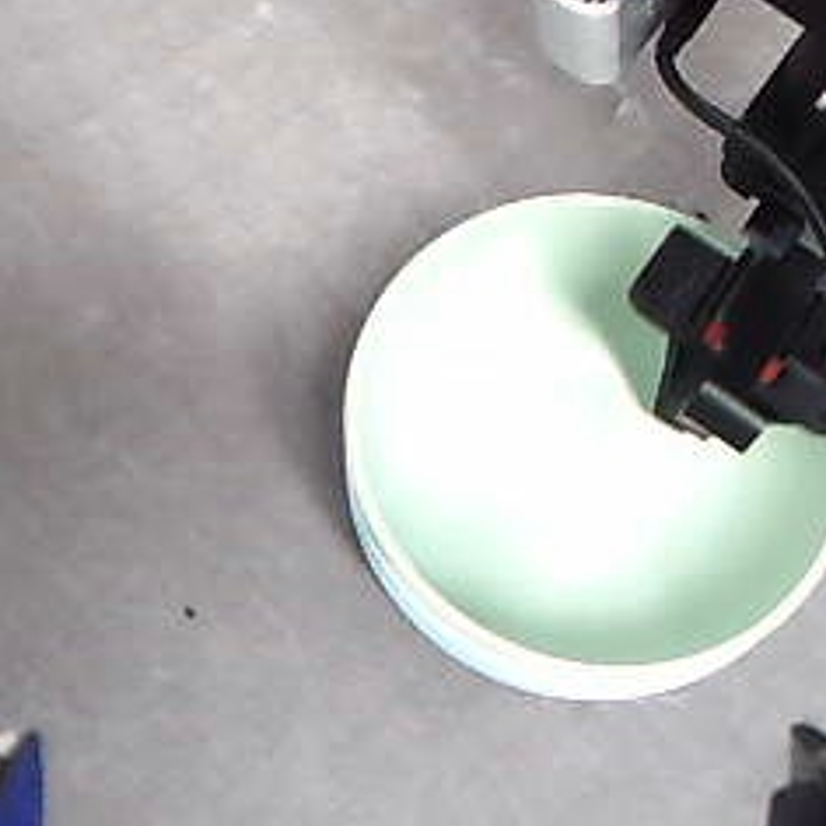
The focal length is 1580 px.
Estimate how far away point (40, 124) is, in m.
0.545
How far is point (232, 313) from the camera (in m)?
0.522
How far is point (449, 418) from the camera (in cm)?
46.2
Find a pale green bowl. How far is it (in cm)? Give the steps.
Location: (589, 551)
Opposite edges: (427, 251), (730, 662)
Size in pixels = sqrt((730 - 427)^2 + (662 - 251)^2) = 511 px
Real size: about 13.8 cm
Distance = focal length * real size / size in pixels = 1580 * 13.8 / 511 = 42.7 cm
